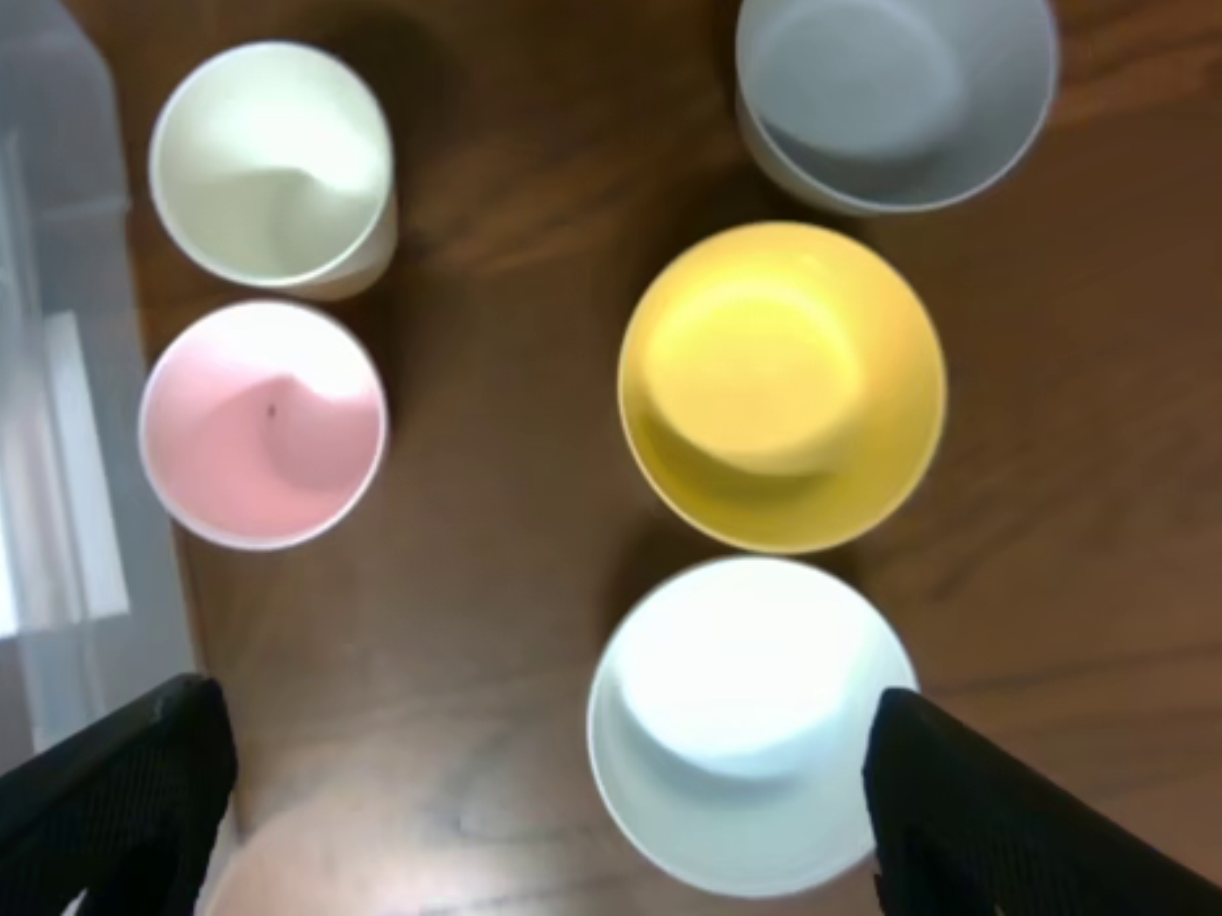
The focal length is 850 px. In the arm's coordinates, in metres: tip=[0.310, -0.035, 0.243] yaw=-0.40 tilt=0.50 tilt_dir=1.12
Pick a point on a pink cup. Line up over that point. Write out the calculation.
Pink cup: at (262, 422)
Spot straight below the gripper: (523, 573)
Gap right in the picture ≈ -0.106 m
Gap up in the picture ≈ 0.061 m
Picture right, in the arm's axes = (cos(yaw), sin(yaw)) = (cos(-0.40), sin(-0.40)) = (0.921, -0.389)
Picture up, in the arm's axes = (-sin(yaw), cos(yaw)) = (0.389, 0.921)
Move = gap right · picture right + gap up · picture up = -0.106 · (0.921, -0.389) + 0.061 · (0.389, 0.921) = (-0.074, 0.097) m
Goal = tip + move = (0.310, -0.035) + (-0.074, 0.097) = (0.236, 0.062) m
Distance to move = √((-0.074)² + 0.097²) = 0.122 m
Lined up before moving (within 0.02 m)? 0.122 ≥ 0.02, so no
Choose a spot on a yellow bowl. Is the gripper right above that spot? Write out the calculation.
Yellow bowl: at (781, 354)
Spot straight below the gripper: (523, 573)
Gap right in the picture ≈ 0.106 m
Gap up in the picture ≈ 0.090 m
Picture right, in the arm's axes = (cos(yaw), sin(yaw)) = (cos(-0.40), sin(-0.40)) = (0.921, -0.389)
Picture up, in the arm's axes = (-sin(yaw), cos(yaw)) = (0.389, 0.921)
Move = gap right · picture right + gap up · picture up = 0.106 · (0.921, -0.389) + 0.090 · (0.389, 0.921) = (0.133, 0.042) m
Goal = tip + move = (0.310, -0.035) + (0.133, 0.042) = (0.443, 0.007) m
Distance to move = √(0.133² + 0.042²) = 0.139 m
Lined up (within 0.02 m)? 0.139 ≥ 0.02, so no
